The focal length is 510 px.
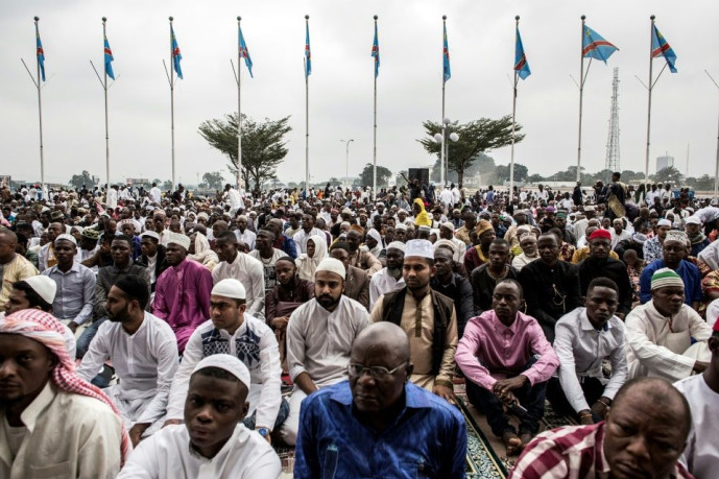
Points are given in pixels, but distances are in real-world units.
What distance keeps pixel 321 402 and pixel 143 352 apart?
232cm

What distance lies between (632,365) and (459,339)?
4.98 ft

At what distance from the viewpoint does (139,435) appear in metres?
3.74

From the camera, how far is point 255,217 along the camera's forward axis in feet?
48.4

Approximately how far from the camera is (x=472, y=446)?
434cm

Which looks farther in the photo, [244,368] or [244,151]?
[244,151]

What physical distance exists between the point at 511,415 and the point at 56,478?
13.0 ft

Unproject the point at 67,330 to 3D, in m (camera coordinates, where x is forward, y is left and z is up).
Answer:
(3.36, 1.92, -0.60)

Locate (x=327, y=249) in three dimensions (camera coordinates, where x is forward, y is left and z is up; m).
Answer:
(8.79, 0.56, -0.18)

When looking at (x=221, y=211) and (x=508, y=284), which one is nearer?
(x=508, y=284)

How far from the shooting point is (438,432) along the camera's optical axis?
92.1 inches

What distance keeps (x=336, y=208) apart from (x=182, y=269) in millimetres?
12757

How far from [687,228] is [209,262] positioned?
7.64 metres

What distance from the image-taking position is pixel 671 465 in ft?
5.88

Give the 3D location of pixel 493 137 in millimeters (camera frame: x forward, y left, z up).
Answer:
(42944, -11140, 8541)

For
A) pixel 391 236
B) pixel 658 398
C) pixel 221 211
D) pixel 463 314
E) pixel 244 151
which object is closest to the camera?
pixel 658 398

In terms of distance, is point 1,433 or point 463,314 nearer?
point 1,433

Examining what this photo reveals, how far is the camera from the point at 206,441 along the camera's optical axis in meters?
2.29

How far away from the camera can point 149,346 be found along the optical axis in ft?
13.3

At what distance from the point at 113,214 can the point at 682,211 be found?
1728 centimetres

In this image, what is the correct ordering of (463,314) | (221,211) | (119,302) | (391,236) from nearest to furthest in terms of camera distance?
(119,302) → (463,314) → (391,236) → (221,211)

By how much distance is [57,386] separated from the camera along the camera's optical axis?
2247mm

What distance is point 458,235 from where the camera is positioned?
10.8 m
